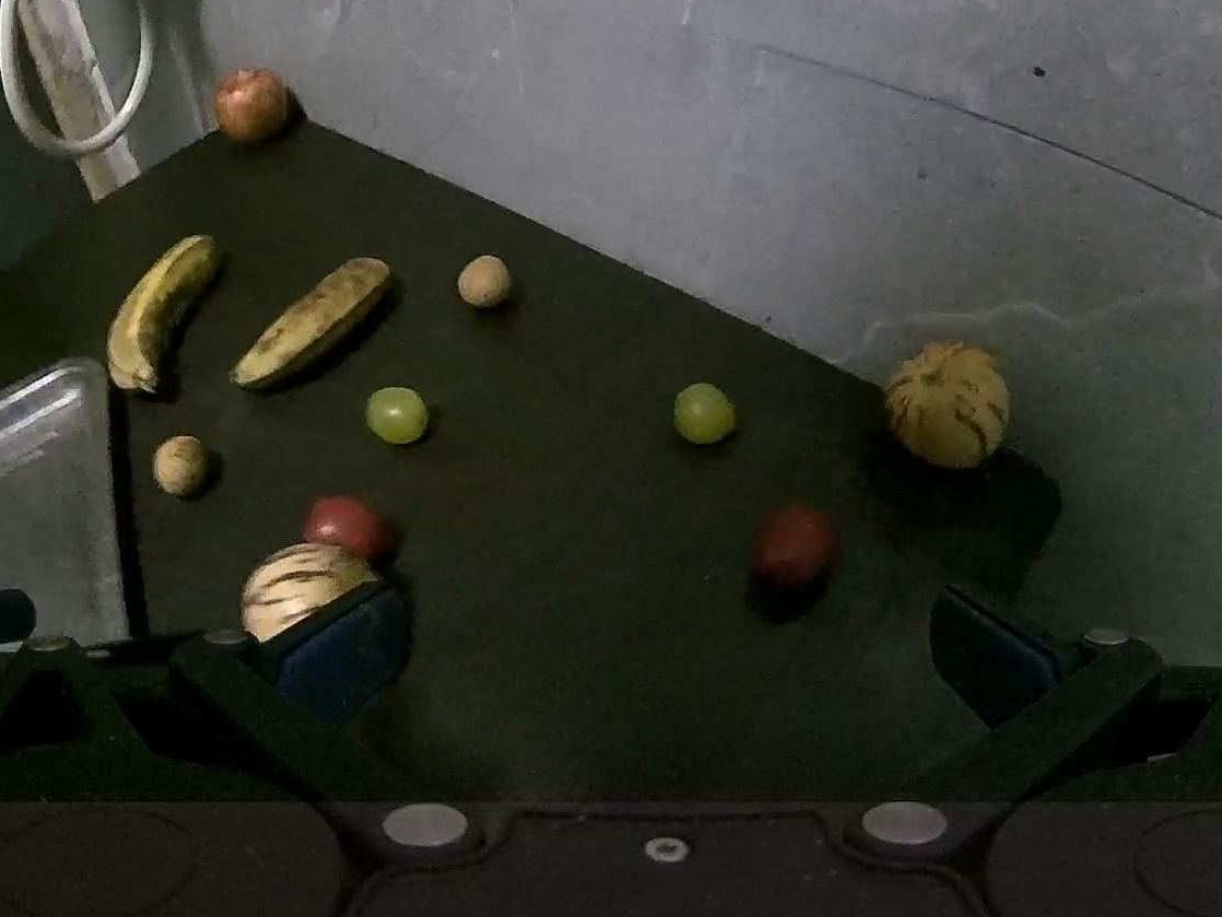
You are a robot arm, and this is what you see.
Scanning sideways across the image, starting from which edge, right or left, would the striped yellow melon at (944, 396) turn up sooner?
Right.
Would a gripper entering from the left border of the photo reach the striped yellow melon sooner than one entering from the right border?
No.
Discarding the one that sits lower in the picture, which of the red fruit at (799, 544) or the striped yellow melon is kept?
The striped yellow melon.
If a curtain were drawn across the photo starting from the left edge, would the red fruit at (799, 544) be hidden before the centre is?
No.
